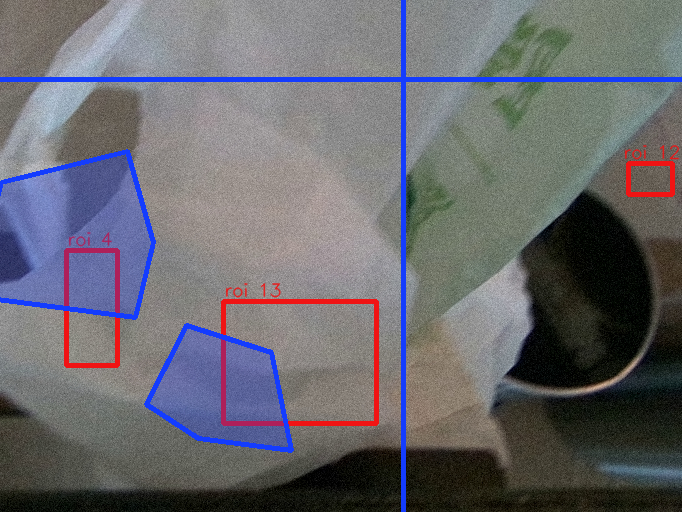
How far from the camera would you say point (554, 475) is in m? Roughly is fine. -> 0.63 m
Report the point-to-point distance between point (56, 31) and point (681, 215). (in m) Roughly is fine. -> 1.16 m
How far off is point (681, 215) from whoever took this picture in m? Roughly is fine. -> 0.77 m
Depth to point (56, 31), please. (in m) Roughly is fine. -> 0.84 m
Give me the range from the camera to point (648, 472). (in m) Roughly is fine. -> 0.56 m
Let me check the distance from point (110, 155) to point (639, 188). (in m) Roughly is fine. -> 0.87 m
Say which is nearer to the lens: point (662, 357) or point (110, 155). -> point (662, 357)
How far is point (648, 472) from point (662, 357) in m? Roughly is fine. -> 0.19 m
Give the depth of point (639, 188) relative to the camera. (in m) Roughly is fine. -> 0.76 m
